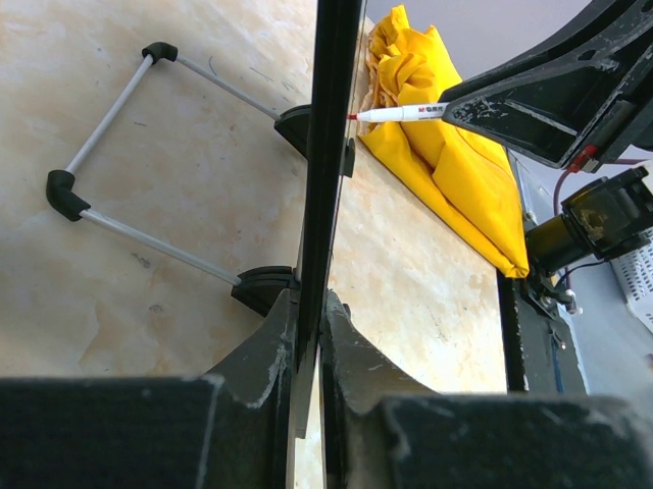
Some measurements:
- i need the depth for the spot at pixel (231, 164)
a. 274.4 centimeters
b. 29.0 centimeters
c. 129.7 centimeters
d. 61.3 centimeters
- b. 29.0 centimeters
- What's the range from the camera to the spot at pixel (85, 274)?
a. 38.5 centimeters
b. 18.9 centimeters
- b. 18.9 centimeters
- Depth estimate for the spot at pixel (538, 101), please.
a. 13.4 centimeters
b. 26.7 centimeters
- b. 26.7 centimeters
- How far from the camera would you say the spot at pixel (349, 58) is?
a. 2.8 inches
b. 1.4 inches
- a. 2.8 inches
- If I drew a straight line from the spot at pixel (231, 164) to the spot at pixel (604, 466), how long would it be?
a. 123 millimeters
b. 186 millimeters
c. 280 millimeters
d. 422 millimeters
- c. 280 millimeters
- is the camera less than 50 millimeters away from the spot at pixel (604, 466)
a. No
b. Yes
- b. Yes
